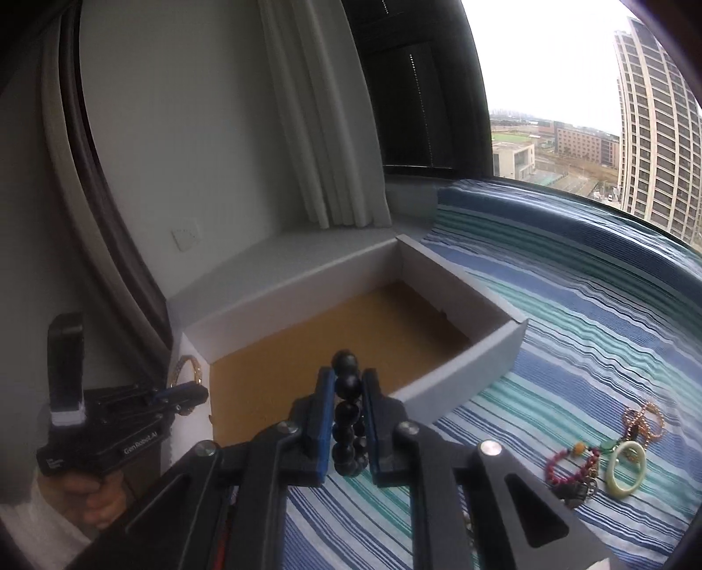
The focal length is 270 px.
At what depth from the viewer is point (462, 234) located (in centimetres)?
67.8

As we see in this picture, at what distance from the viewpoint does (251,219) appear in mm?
904

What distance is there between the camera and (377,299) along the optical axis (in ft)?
1.76

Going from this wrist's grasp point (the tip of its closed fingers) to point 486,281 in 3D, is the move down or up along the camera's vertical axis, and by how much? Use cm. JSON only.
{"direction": "up", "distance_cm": 7.9}

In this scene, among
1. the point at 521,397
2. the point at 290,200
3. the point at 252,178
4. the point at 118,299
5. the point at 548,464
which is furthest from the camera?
the point at 290,200

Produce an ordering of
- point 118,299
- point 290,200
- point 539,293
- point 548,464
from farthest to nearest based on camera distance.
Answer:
point 290,200, point 118,299, point 539,293, point 548,464

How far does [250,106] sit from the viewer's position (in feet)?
2.33

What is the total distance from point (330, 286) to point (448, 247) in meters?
0.34

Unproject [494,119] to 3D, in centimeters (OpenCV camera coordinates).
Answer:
(41.4, -51.6, 55.2)

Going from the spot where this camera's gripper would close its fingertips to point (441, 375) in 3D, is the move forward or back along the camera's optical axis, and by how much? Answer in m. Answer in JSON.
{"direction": "forward", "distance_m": 0.137}

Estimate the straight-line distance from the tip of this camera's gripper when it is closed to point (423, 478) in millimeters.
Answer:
77

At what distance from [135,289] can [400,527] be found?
853 millimetres

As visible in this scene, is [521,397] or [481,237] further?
[481,237]

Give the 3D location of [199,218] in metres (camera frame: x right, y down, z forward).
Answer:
(-0.502, -0.282, 0.787)

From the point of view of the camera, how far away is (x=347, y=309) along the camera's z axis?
530 mm

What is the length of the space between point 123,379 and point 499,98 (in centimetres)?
153.2

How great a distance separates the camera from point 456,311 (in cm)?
41.8

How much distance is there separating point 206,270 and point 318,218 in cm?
43.9

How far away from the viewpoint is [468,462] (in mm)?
63

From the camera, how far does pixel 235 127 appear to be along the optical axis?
0.72m

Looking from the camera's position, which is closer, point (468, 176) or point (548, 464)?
point (548, 464)

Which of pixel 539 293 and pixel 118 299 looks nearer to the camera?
pixel 539 293

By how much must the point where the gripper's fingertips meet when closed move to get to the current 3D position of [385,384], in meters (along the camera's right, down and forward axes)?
(0.053, 0.084, 0.251)

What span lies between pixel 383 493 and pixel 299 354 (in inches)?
10.84

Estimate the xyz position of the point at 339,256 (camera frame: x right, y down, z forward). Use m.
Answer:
(-0.023, -0.123, 0.726)

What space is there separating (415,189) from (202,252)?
73.7 cm

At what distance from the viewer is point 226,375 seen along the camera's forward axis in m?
0.45
